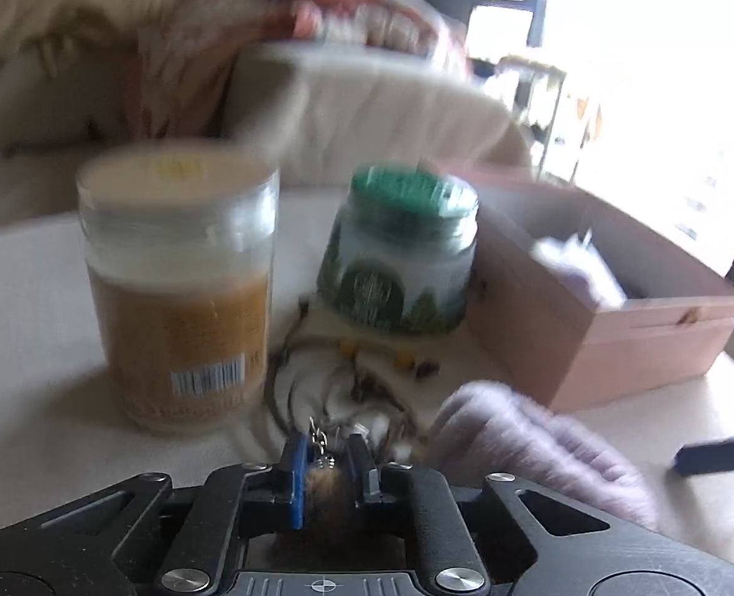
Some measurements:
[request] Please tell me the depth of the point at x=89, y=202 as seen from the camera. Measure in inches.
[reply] 4.9 in.
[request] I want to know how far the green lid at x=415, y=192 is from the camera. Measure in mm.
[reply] I'd estimate 222 mm.
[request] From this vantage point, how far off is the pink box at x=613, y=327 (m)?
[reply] The camera is 0.204 m from the pink box at x=613, y=327.
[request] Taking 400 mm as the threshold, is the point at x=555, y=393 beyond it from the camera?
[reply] no
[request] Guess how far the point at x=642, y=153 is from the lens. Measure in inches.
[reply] Looks like 83.3 in.
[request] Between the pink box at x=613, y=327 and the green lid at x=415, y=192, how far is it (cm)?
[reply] About 11.7 cm apart.
